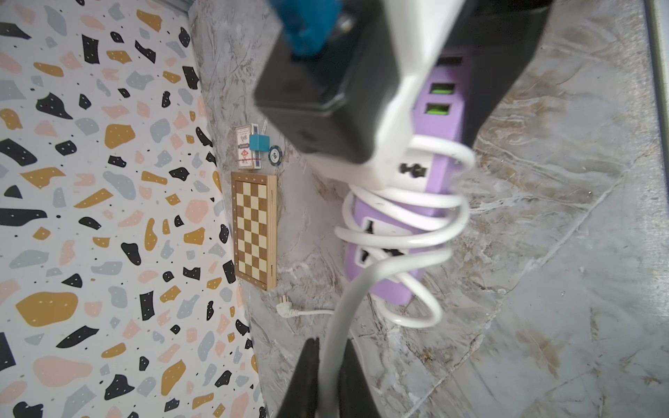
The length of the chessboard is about 23.5 centimeters.
